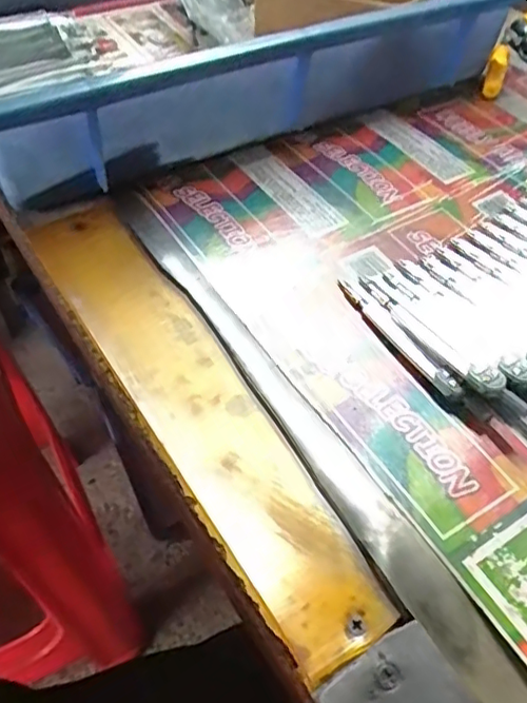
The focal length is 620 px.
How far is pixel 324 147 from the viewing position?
439 mm

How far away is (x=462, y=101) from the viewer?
19.17 inches

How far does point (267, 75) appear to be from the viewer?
389 mm

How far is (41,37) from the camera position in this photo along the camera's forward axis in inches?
17.64

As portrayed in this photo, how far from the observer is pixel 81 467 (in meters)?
0.978

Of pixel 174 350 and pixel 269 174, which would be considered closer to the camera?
pixel 174 350

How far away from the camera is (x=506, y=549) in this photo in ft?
0.851

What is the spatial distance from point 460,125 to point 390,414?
0.897 ft

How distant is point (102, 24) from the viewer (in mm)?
506

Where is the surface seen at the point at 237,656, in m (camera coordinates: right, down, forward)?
(-0.020, 0.236, 0.486)

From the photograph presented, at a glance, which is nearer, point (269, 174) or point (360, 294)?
point (360, 294)

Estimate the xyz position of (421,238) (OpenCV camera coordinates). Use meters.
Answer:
(0.098, -0.070, 0.384)

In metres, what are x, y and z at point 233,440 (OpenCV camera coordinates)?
(-0.014, 0.041, 0.289)

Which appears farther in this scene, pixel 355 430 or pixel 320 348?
pixel 320 348

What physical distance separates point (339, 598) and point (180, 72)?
288 mm

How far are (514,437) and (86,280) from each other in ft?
0.784

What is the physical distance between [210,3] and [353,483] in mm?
408

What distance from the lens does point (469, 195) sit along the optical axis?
413 mm

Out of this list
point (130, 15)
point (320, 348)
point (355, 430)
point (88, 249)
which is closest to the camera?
point (355, 430)

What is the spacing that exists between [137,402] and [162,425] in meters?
0.017

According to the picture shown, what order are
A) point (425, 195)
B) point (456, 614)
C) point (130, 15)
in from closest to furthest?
point (456, 614), point (425, 195), point (130, 15)

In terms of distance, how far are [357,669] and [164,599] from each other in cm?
69.8

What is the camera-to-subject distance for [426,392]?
0.310 metres
